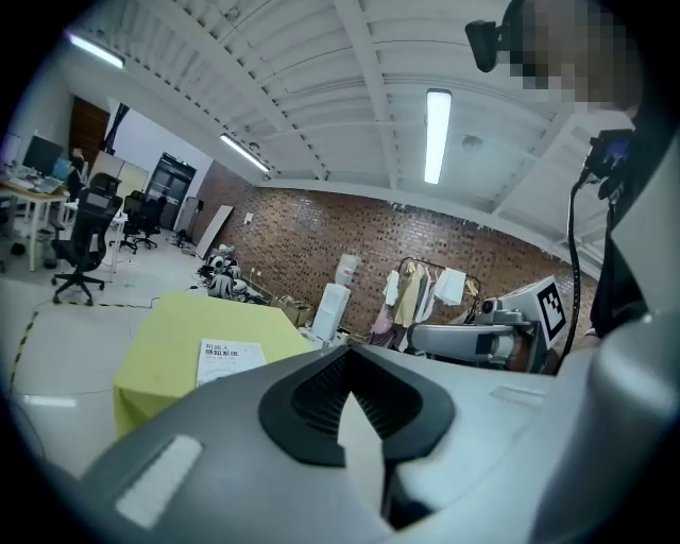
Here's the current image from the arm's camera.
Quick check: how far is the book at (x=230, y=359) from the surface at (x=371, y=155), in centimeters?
Best guess: 293.5 centimeters.
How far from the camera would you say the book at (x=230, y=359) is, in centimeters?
About 35.5 centimeters from the camera.
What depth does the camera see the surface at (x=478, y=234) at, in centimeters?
The camera is 200.8 centimeters from the surface at (x=478, y=234).
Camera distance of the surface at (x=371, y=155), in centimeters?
Its depth is about 227.0 centimeters.
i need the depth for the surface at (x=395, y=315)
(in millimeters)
It's roughly 1900 millimeters from the lens.
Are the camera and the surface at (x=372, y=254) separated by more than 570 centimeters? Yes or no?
No
